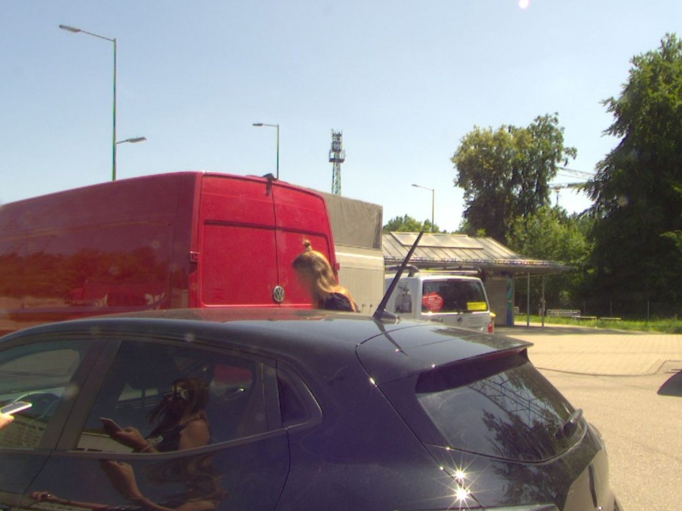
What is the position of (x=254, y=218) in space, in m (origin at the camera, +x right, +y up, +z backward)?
(-0.72, 0.30, -5.45)

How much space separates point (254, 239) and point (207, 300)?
694mm

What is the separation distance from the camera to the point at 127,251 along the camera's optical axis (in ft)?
18.0

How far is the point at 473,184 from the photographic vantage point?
62.7 metres

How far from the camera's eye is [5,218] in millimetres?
7124

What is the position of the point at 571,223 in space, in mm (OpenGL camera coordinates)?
(24173, 3279, -65295)

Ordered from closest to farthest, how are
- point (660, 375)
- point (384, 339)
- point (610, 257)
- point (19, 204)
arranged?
point (384, 339), point (19, 204), point (660, 375), point (610, 257)

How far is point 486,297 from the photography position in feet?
38.4

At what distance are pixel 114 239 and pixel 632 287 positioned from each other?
51827 millimetres

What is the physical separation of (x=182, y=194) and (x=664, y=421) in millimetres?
6268

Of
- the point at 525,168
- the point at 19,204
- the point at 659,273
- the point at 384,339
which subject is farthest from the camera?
the point at 525,168

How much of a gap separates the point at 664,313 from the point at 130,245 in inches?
1999

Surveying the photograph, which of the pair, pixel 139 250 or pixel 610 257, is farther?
pixel 610 257

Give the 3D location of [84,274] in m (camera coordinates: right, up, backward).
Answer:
(-2.29, -0.17, -5.85)

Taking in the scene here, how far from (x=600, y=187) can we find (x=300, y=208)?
170ft

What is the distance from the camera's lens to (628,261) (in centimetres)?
5054

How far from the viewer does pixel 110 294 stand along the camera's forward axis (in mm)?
5578

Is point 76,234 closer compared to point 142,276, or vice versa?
point 142,276

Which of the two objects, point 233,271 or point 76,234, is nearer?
point 233,271

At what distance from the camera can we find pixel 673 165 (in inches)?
1992

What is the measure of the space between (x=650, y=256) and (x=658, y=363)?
40.5 meters

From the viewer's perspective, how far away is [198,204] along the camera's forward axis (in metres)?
5.10

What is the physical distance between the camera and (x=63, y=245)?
20.3 feet
